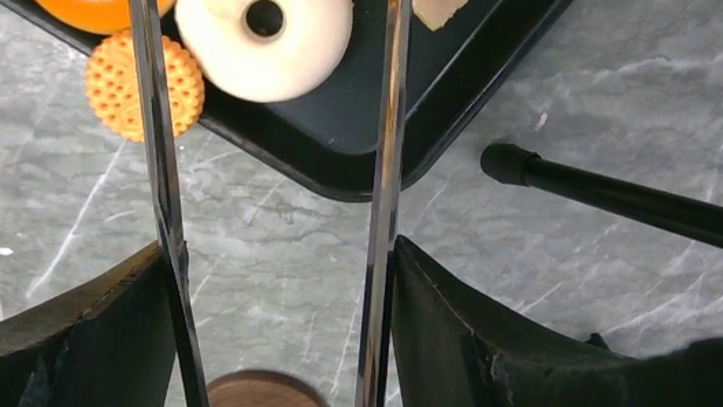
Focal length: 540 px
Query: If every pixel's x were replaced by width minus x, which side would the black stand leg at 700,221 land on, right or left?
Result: left
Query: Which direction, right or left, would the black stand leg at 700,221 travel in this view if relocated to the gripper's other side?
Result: left
